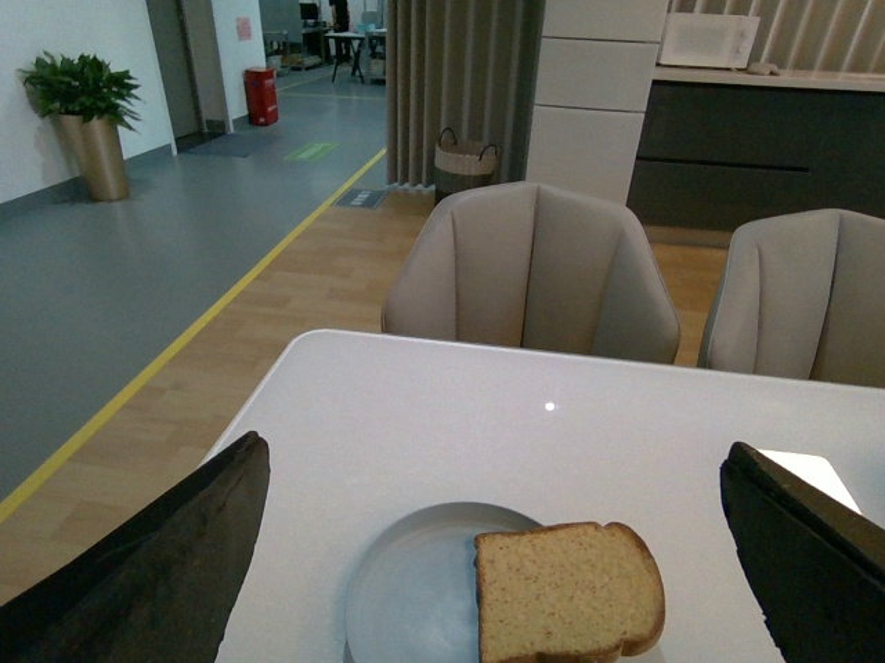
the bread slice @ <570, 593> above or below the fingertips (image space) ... below
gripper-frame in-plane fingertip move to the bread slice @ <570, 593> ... right 8.9 cm, down 30.5 cm
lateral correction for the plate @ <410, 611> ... left
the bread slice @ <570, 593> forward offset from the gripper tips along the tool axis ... 18.4 cm
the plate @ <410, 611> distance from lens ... 43.8 cm
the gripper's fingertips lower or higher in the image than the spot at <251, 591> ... higher
